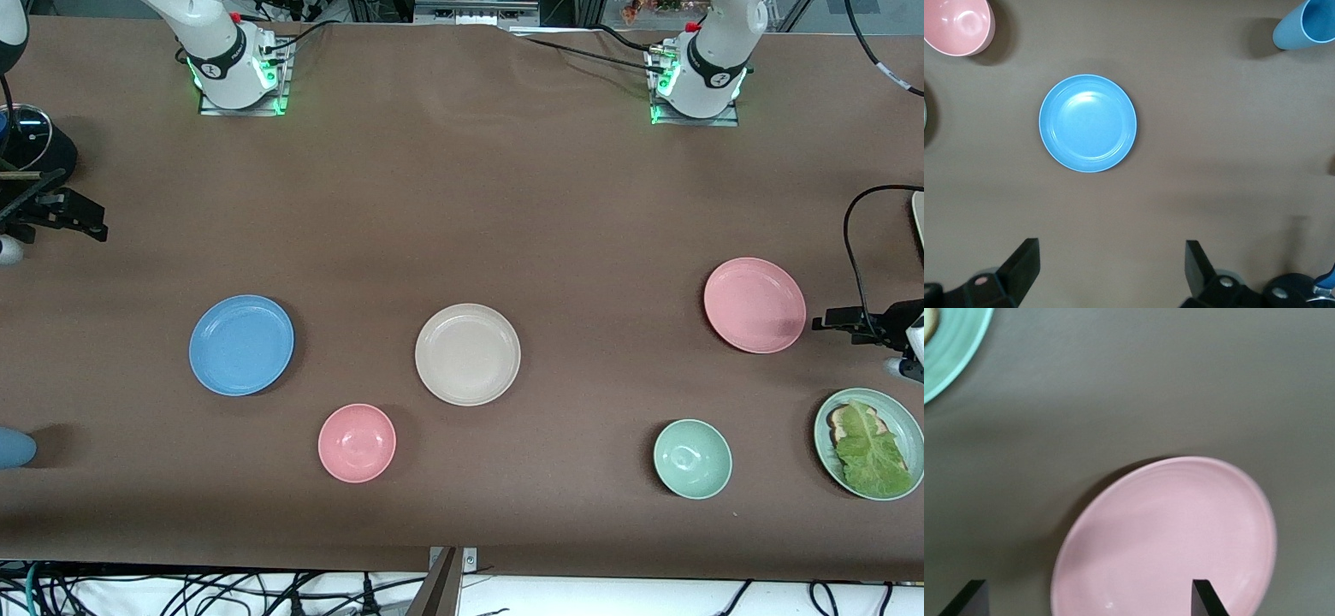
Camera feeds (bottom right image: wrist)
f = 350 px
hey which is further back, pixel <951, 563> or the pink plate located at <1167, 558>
The pink plate located at <1167, 558>

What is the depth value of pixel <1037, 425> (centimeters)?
23.6 centimeters

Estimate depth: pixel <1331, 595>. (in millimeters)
398 millimeters

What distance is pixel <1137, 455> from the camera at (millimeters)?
270 millimeters

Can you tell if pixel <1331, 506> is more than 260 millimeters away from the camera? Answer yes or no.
Yes

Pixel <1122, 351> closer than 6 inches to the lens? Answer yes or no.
No

